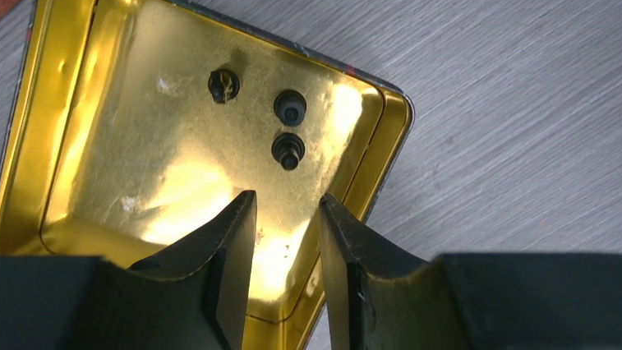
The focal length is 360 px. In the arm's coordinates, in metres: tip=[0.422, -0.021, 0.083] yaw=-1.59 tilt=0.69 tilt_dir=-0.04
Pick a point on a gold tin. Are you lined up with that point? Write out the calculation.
Gold tin: pixel (133, 156)
Going straight down, the gripper lands at: (285, 171)
Gap right in the picture ≈ -0.090 m
Gap up in the picture ≈ 0.007 m
Picture right, in the arm's axes = (cos(yaw), sin(yaw)) = (cos(-1.59), sin(-1.59)) = (-0.019, -1.000)
Picture up, in the arm's axes = (-sin(yaw), cos(yaw)) = (1.000, -0.019)
Move = gap right × picture right + gap up × picture up = -0.090 × (-0.019, -1.000) + 0.007 × (1.000, -0.019) = (0.009, 0.090) m
New position = tip + move = (0.422, -0.021) + (0.009, 0.090) = (0.431, 0.069) m
Distance to move = √(0.009² + 0.090²) = 0.090 m
Lined up (within 0.02 m)? 0.090 ≥ 0.02, so no
